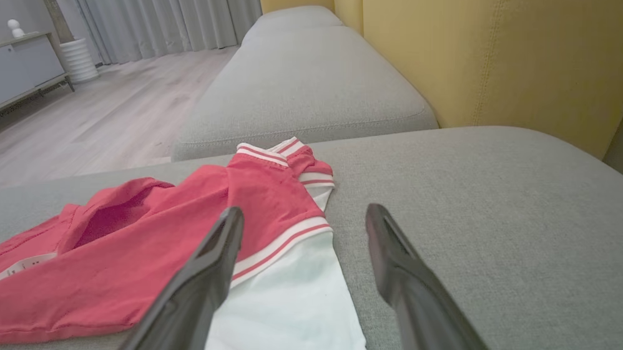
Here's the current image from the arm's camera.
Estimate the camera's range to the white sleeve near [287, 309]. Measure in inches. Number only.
8.6
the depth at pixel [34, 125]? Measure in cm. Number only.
197.1
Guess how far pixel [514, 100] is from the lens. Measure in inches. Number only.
21.5
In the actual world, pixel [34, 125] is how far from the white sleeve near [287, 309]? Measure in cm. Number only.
258.6
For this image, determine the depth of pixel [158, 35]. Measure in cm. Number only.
341.9
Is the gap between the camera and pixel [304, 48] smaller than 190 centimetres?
yes
